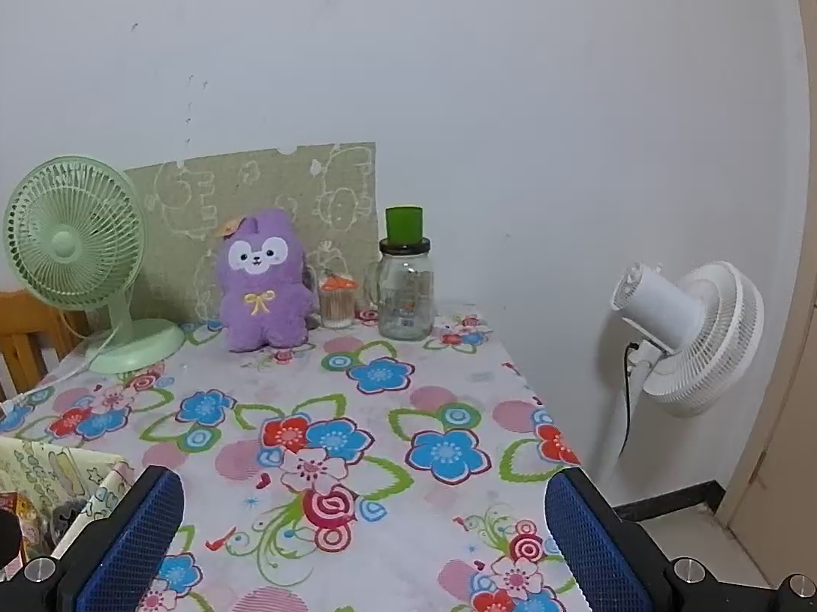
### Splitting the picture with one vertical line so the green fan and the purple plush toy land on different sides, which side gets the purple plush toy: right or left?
right

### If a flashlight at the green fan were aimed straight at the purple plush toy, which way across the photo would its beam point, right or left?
right

